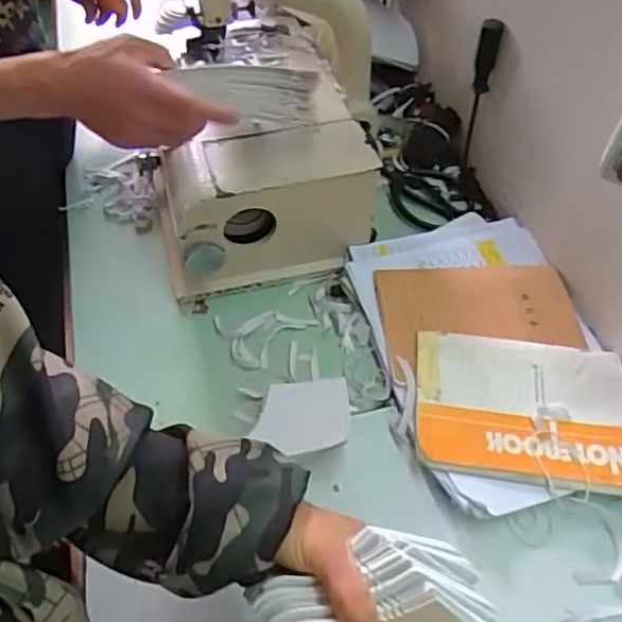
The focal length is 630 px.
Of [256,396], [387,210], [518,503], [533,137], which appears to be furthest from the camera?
[387,210]

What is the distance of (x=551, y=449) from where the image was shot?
1.999 feet

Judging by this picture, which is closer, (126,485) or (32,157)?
(126,485)

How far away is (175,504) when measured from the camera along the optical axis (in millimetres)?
414

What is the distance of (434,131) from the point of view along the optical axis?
0.88 metres

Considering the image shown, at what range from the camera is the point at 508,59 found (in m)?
0.71

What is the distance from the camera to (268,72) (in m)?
0.59

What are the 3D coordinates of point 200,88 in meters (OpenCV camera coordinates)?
(-0.103, -0.206, 0.561)

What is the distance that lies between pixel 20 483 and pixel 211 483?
0.12 metres

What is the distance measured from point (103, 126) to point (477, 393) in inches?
17.33

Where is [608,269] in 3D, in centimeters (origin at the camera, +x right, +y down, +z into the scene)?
(31.2, -4.7, 68.5)

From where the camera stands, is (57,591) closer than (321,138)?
Yes

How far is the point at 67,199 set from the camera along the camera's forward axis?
0.81 m

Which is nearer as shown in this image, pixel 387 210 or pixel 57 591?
pixel 57 591

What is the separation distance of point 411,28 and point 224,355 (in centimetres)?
54.3

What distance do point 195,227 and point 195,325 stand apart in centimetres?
12.3

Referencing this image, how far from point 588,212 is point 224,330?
419mm

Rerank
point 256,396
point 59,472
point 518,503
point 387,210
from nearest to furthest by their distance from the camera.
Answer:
point 59,472 < point 518,503 < point 256,396 < point 387,210

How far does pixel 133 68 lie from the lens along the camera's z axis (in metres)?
0.53

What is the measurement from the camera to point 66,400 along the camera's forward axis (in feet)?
1.35

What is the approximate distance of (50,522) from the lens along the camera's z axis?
405 millimetres

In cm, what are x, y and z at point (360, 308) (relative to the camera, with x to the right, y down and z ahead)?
(5.3, -0.5, 70.9)

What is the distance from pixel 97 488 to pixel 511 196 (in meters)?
0.61
